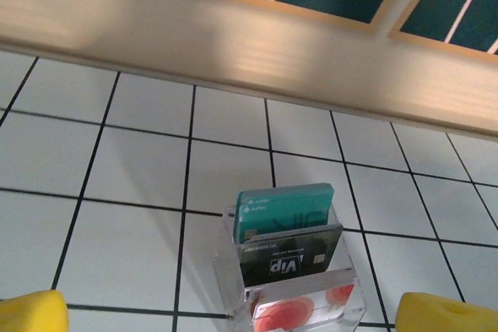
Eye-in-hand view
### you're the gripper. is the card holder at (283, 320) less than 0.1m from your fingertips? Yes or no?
no

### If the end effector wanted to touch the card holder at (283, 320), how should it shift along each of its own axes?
right by 0.042m, then down by 0.133m, then forward by 0.115m

